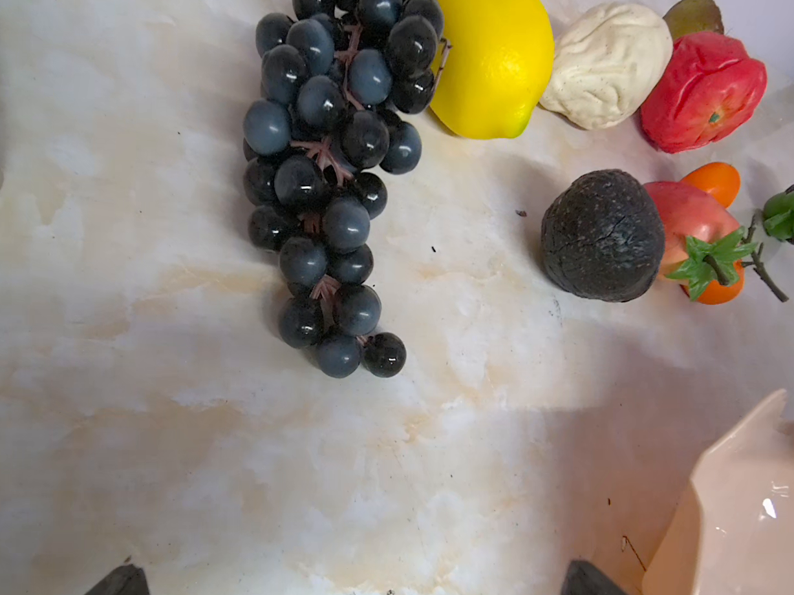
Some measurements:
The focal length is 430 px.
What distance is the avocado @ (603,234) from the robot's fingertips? 19.6 centimeters.
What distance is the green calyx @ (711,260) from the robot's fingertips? 29.6 centimeters.
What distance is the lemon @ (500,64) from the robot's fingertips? 21.3 centimeters.
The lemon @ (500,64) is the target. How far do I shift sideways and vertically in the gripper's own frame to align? 7.2 centimeters to the right; 10.6 centimeters up.
